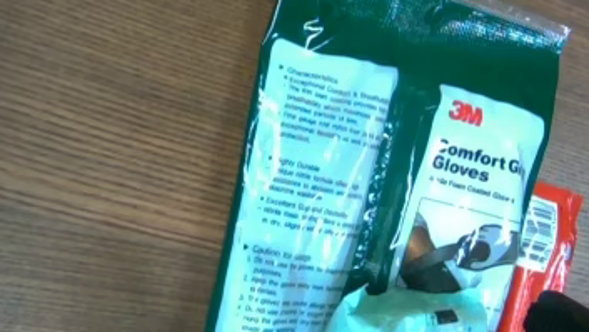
Prompt: With the picture turned half a revolution, where would the package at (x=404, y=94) lie relative to the gripper, right or left?
A) left B) right
Response: A)

Prompt: Suppose the photo fades out column by column, beginning on the right. Is the package gone before the middle of the picture?
A) yes B) no
Response: A)

